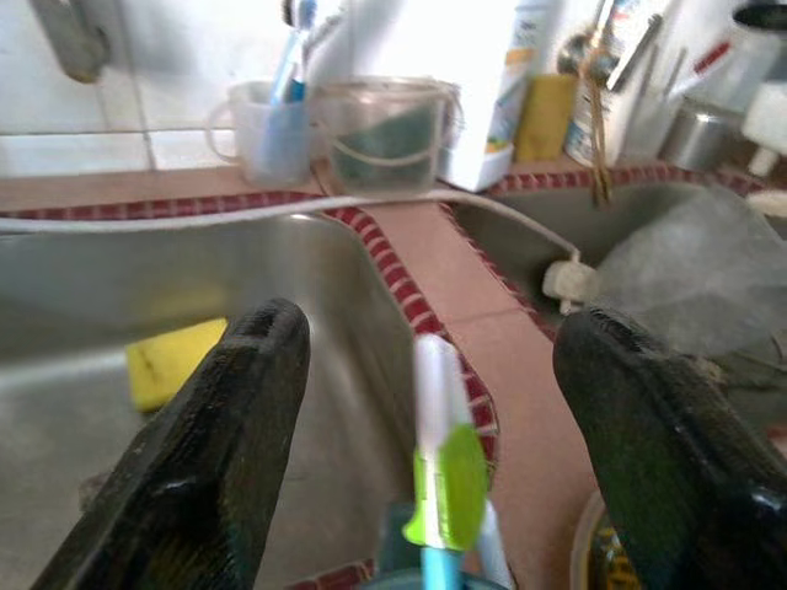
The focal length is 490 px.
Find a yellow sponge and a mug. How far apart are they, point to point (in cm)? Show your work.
Yellow sponge: pixel (162, 361), depth ≈ 44.4 cm
Mug: pixel (272, 134), depth ≈ 42.2 cm
Difference in the image plane ≈ 22.5 cm
Depth difference = 44.4 - 42.2 = 2.2 cm
Straight-line distance = sqrt(difference in the image plane^2 + depth difference^2) = sqrt(22.5^2 + 2.2^2) = 22.6 cm
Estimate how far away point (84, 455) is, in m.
0.40
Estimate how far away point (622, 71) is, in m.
0.49
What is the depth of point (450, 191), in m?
0.47
